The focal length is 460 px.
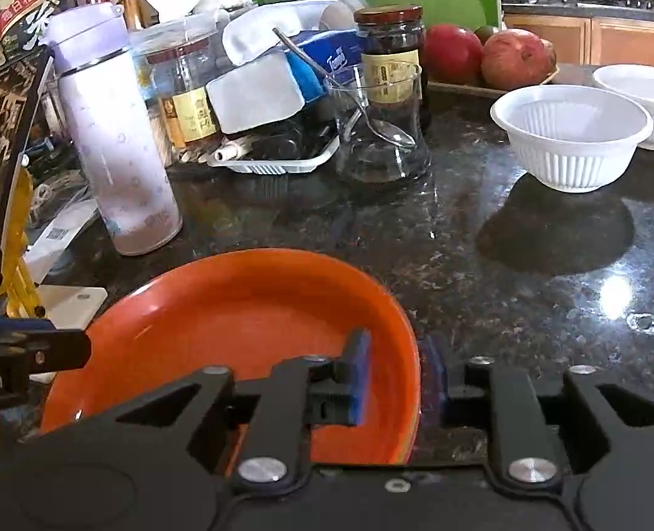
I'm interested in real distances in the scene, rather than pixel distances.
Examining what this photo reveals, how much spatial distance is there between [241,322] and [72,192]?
12.67 inches

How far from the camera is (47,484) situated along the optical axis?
0.170 feet

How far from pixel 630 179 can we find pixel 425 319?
22.0cm

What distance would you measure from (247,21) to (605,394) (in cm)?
41.0

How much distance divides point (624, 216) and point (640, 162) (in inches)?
3.81

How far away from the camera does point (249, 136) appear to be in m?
0.414

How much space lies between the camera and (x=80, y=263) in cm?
35.9

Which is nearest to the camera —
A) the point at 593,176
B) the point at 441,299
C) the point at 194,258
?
the point at 441,299

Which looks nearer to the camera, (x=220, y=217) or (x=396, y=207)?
(x=396, y=207)

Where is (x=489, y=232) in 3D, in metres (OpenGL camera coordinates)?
(0.107, 0.021, -0.290)

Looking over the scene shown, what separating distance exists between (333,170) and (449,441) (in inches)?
10.97

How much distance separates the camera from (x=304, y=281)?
25.0 centimetres

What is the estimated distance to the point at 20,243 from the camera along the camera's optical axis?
23.5 centimetres

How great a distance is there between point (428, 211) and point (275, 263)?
0.127 metres

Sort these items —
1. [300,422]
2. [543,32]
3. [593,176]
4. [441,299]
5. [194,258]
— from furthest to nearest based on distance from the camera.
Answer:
[543,32], [194,258], [593,176], [441,299], [300,422]

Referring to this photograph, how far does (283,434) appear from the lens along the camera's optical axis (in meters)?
0.069

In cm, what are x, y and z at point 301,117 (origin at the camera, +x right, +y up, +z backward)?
(-2.5, 13.0, -39.2)

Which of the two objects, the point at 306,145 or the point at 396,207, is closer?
the point at 396,207

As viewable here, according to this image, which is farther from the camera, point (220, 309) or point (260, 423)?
point (220, 309)

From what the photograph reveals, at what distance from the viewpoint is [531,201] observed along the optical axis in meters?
0.308

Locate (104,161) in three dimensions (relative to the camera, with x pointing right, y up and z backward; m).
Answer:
(-0.164, 0.071, -0.302)

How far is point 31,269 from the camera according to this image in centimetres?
33.9

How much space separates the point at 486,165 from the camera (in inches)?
14.26
